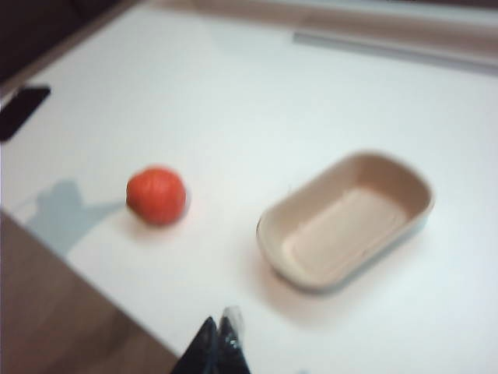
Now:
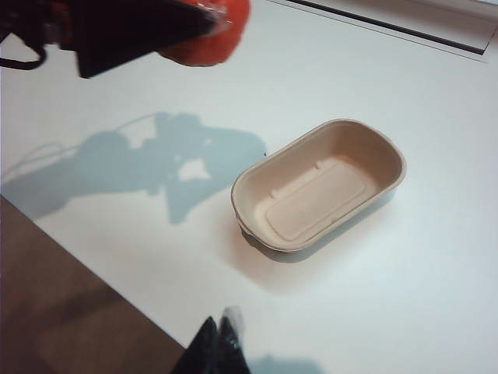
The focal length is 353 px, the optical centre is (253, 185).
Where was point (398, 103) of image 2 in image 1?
[423, 128]
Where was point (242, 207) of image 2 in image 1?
[268, 244]
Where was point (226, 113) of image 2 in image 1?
[250, 149]
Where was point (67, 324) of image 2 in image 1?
[107, 363]
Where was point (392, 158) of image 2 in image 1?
[420, 186]
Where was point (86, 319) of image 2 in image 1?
[126, 358]
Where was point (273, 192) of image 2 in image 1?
[299, 225]
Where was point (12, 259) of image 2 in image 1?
[56, 299]
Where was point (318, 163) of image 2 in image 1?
[344, 193]
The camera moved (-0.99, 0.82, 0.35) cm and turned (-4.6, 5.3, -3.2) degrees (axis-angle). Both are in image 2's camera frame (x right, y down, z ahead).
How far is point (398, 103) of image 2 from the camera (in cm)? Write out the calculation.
Match in image 1: (423, 128)
Lens distortion: small
Without the rotation = (423, 128) rotated by (4.6, -5.3, 3.2) degrees = (390, 110)
Shift in x = 390 - 398 = -8 px, too small to triangulate
Depth by eye ≈ 49.2 cm
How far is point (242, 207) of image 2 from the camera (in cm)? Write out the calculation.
Match in image 1: (268, 244)
Lens distortion: small
Without the rotation = (268, 244) rotated by (4.6, -5.3, 3.2) degrees = (233, 215)
Shift in x = 233 - 242 = -9 px, too small to triangulate
Depth by eye ≈ 37.8 cm
